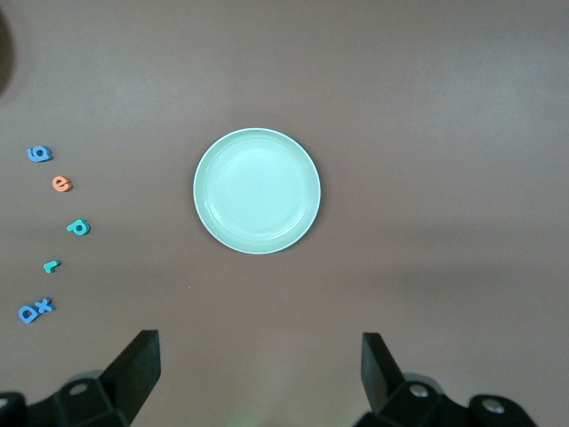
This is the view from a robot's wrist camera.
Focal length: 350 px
How far is the green plate at (257, 189) from where the picture was taken? (Unit: centimeters) Just the number. 55.6
Tell me the distance from the camera to point (500, 378). (Unit: centimeters) Just the number. 61.4
Distance of point (60, 179) from the lens? (Unit: centimeters) Just the number. 56.4
distance from camera to point (316, 349)? (Unit: centimeters) Just the number. 61.4
From where this photo was taken, how far away is point (39, 146)? (Unit: centimeters) Just the number. 55.8
camera to point (463, 147) distance pls
(Unit: centimeters) Just the number. 53.8
